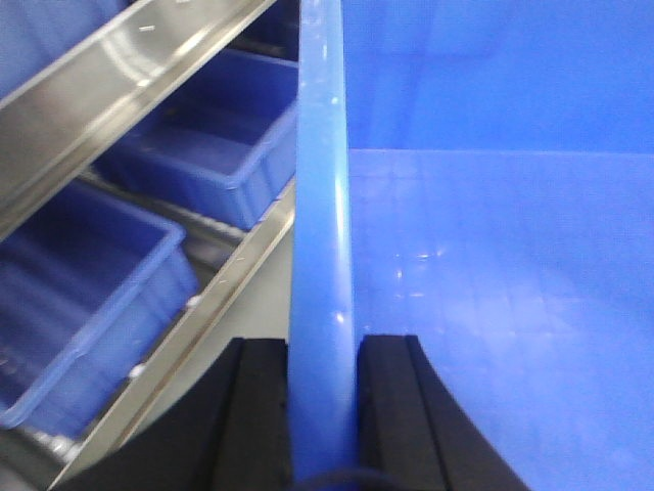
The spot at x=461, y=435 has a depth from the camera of 0.08m.
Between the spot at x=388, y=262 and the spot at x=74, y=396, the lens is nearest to the spot at x=388, y=262.
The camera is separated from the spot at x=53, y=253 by 1.00m.
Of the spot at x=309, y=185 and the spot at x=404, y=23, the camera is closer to the spot at x=309, y=185.
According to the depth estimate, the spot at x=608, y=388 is 0.28m from the camera.
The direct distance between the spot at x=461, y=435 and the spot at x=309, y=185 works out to 0.06m.
